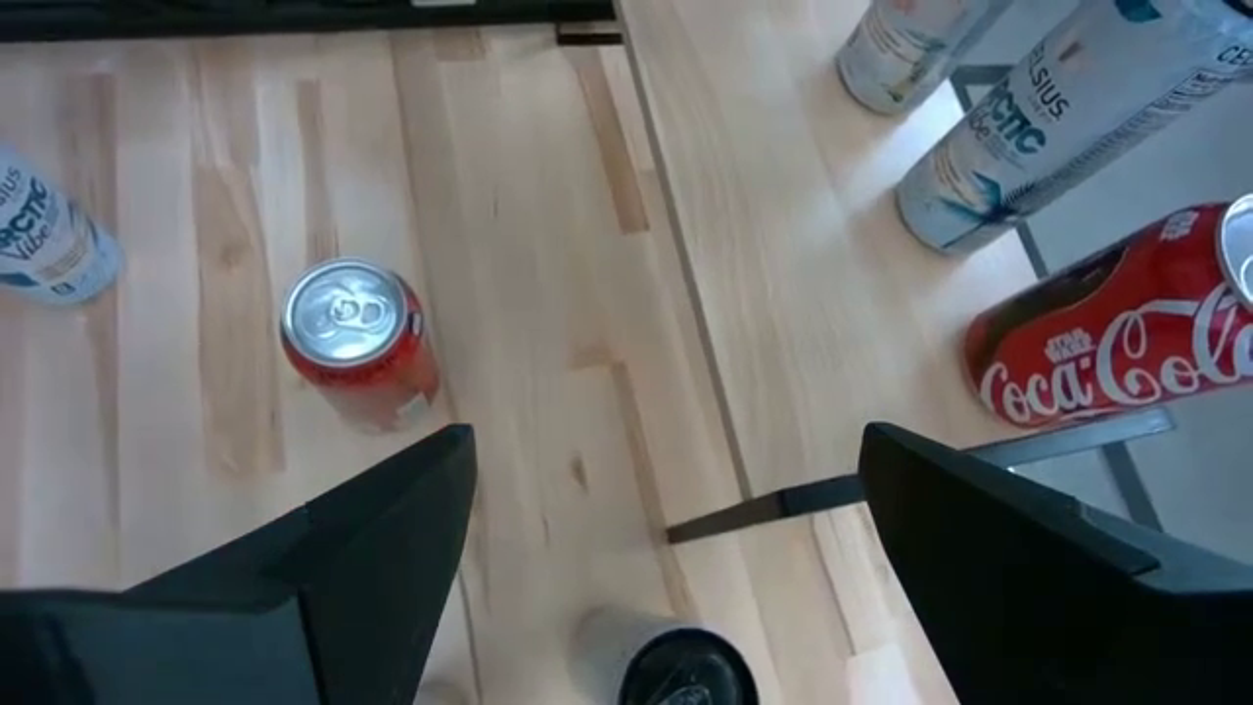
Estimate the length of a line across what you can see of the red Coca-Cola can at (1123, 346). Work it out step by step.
Actual size ≈ 6.2 cm
Edge pixels: (1101, 251), (1138, 405)
Apparent size = √((1138 − 1101)² + (405 − 251)²) = 158 px
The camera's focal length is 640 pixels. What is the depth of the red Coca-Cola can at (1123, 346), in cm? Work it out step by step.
Depth = focal length × actual size ÷ apparent size = 640 × 6.2 ÷ 158 = 25.1 cm
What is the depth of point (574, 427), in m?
0.418
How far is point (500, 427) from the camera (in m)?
0.409
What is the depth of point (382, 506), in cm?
7.5
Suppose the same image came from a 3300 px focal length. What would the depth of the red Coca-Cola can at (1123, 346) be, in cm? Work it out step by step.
Depth = focal length × actual size ÷ apparent size = 3300 × 6.2 ÷ 158 = 129.5 cm
